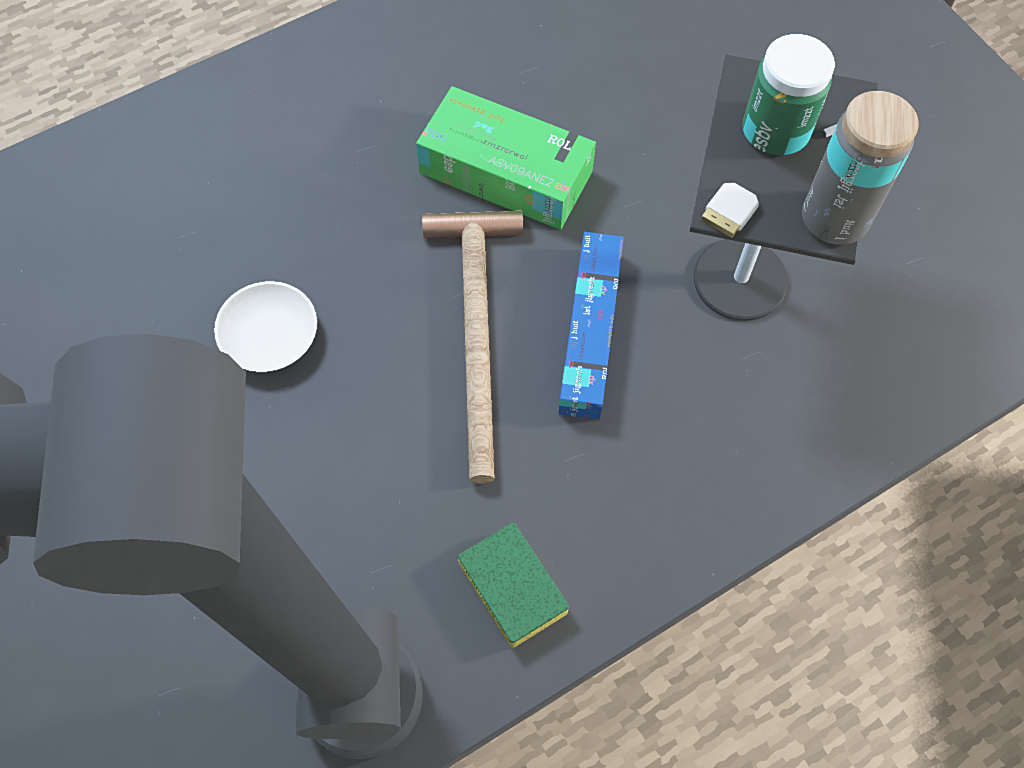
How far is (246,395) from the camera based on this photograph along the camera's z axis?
3.891 feet

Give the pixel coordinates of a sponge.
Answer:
(513,584)

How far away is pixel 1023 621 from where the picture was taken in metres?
1.842

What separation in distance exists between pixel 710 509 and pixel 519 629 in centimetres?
23.1

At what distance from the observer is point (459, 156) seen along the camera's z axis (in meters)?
1.247

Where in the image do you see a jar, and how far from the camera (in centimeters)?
(859,166), 89.3 centimeters

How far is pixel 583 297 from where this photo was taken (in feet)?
3.918

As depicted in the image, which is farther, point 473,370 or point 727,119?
point 473,370

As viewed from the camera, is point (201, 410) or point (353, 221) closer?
point (201, 410)

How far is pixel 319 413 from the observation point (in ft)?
3.865

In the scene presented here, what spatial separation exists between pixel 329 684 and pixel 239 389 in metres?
0.379

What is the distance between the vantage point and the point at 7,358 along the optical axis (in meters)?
1.202

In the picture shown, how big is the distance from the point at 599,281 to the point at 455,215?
0.589ft

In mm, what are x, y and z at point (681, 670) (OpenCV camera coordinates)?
(269, 454, 1805)

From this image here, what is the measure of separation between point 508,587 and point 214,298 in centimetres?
45.6

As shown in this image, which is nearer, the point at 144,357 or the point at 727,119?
the point at 144,357

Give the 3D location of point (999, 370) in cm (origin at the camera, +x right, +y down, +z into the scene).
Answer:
(51.6, -1.4, 120.5)

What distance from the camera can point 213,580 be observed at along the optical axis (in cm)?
51.6

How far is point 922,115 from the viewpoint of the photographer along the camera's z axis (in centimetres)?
134.6
